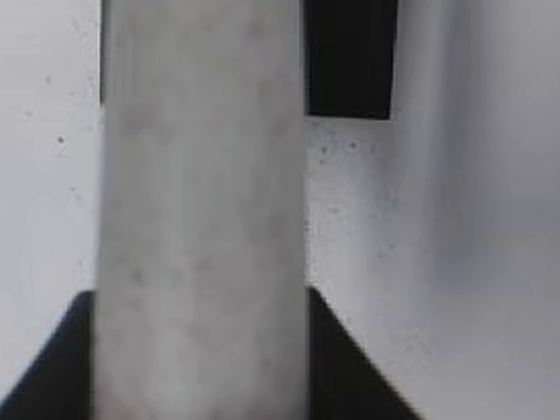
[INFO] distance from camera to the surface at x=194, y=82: 3.1 inches
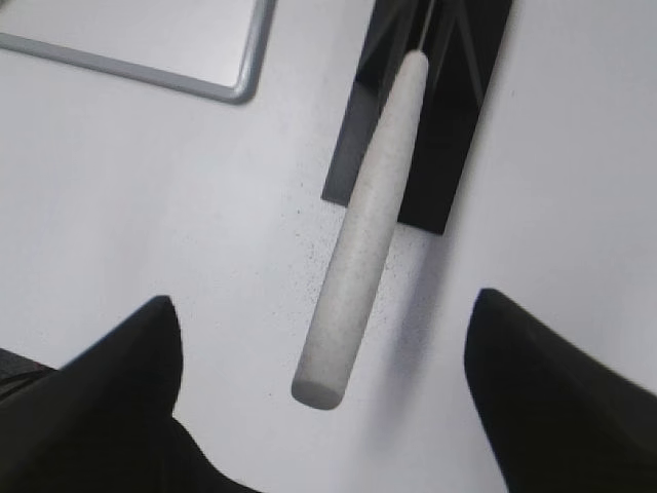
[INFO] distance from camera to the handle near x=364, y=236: 6.7 inches
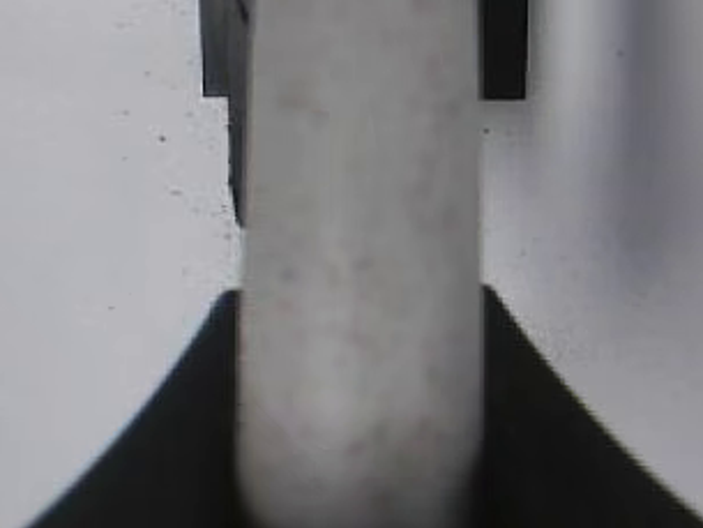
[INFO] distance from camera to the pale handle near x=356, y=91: 3.1 inches
